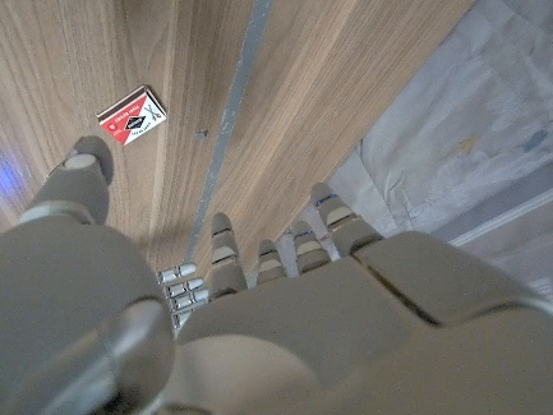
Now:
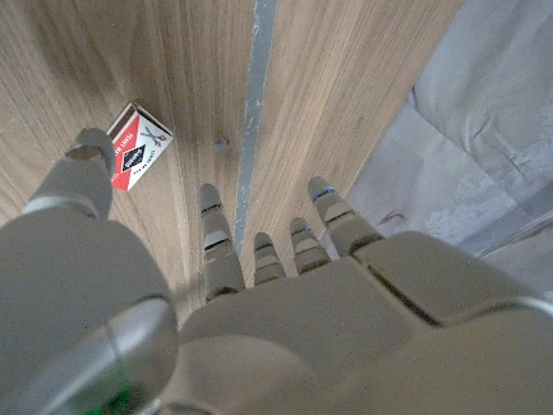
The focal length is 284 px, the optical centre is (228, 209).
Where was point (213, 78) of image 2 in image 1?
[204, 86]
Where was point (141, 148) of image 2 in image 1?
[142, 118]
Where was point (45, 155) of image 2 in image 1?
[76, 101]
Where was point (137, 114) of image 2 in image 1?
[145, 94]
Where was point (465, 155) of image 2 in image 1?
[383, 201]
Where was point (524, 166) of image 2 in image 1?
[414, 219]
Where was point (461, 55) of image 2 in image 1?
[394, 127]
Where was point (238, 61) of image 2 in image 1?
[223, 81]
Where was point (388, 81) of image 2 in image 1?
[340, 128]
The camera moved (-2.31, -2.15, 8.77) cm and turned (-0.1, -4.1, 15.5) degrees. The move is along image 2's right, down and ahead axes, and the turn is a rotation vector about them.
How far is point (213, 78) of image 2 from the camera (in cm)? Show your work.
Match in image 1: (204, 86)
Lens distortion: small, but non-square pixels can throw off triangulation
Depth by eye ≈ 20.2 cm
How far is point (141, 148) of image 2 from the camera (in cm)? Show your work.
Match in image 1: (142, 118)
Lens distortion: small, but non-square pixels can throw off triangulation
Depth by eye ≈ 19.6 cm
